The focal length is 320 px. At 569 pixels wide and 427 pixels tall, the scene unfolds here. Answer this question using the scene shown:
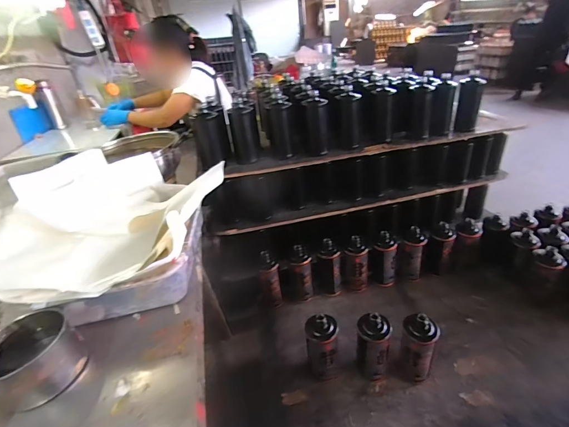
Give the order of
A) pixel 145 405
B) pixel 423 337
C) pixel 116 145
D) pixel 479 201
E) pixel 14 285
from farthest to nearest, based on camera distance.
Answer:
pixel 479 201
pixel 116 145
pixel 423 337
pixel 14 285
pixel 145 405

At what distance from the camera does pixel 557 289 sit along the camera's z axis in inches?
31.63

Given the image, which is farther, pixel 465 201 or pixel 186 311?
pixel 465 201

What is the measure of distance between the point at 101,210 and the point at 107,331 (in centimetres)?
28.4

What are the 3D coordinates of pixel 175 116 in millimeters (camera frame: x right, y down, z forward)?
(-496, -452, 1525)

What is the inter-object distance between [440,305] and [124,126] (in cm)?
153.9

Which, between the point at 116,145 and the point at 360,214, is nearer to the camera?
the point at 116,145

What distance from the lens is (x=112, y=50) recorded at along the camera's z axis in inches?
88.20

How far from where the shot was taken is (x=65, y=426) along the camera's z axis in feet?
1.786

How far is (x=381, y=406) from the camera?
726 millimetres

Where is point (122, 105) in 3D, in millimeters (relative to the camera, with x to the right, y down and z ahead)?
(-818, -553, 1703)

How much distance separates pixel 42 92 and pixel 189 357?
1.614 m

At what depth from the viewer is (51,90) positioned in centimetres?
163.4

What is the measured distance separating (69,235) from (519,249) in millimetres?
1207

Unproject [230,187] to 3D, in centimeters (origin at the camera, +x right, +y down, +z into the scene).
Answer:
(-17.2, -8.6, 107.0)

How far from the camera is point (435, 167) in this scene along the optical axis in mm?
1158

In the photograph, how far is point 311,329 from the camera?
74.8 centimetres

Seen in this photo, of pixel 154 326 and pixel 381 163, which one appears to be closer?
pixel 154 326

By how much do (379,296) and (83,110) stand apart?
1.582m

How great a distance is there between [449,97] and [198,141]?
2.802 ft

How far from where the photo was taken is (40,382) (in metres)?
0.540

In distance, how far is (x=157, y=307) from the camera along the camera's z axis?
669mm

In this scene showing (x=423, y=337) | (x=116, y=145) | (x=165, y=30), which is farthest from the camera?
(x=165, y=30)
